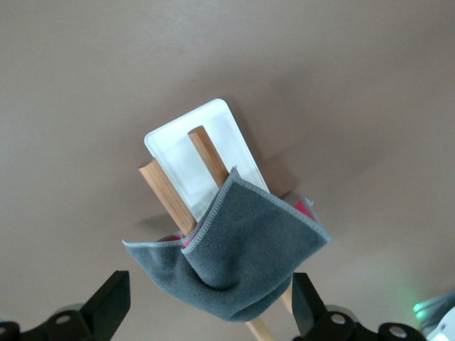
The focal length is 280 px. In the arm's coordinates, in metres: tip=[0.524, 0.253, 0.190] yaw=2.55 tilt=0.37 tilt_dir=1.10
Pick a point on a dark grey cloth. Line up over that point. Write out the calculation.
Dark grey cloth: pixel (242, 249)
Where the gripper would land: (212, 210)
Offset right in the image ≈ 0.024 m
Offset up in the image ≈ -0.043 m
Image right, in the arm's axes = (cos(yaw), sin(yaw)) = (cos(2.55), sin(2.55)) = (-0.830, 0.558)
Image up, in the arm's axes = (-sin(yaw), cos(yaw)) = (-0.558, -0.830)
Move = offset right · image right + offset up · image up = 0.024 · (-0.830, 0.558) + (-0.043) · (-0.558, -0.830) = (0.004, 0.049) m
Goal = tip + move = (0.524, 0.253) + (0.004, 0.049) = (0.528, 0.302) m
Distance to move = √(0.004² + 0.049²) = 0.049 m
Lined up already (within 0.02 m)? 0.049 ≥ 0.02, so no
